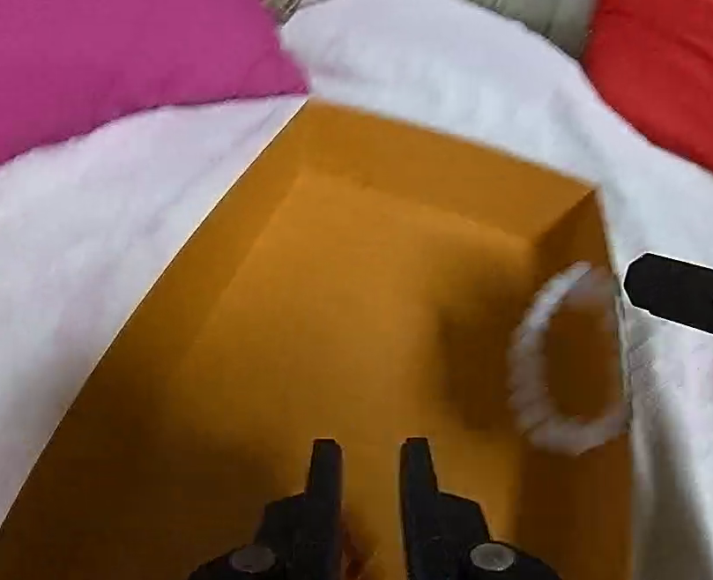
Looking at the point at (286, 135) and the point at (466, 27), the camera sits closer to the point at (286, 135).
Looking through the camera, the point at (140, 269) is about 293 mm away.
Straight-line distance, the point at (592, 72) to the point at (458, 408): 760 mm.
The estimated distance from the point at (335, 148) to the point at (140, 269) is 150 mm.
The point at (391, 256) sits 329 mm from the camera.
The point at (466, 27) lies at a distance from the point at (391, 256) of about 460 mm.
